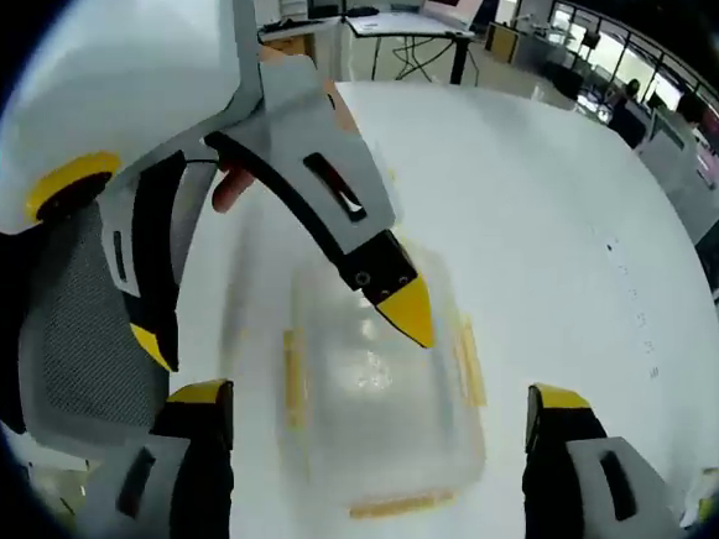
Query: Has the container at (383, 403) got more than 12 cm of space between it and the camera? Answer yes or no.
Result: yes
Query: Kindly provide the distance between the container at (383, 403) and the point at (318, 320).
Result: The 3D distance between the container at (383, 403) and the point at (318, 320) comes to 9 cm.
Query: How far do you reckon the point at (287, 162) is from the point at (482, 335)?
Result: The point at (482, 335) lies at a distance from the point at (287, 162) of about 22 cm.
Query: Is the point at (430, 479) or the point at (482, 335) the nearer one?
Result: Of the point at (430, 479) and the point at (482, 335), the lower depth value goes to the point at (430, 479).
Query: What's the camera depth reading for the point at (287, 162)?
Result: The photo places the point at (287, 162) at a depth of 7 cm.
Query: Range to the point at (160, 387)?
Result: The camera is separated from the point at (160, 387) by 21 cm.
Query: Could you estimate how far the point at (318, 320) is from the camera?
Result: The point at (318, 320) sits 23 cm from the camera.
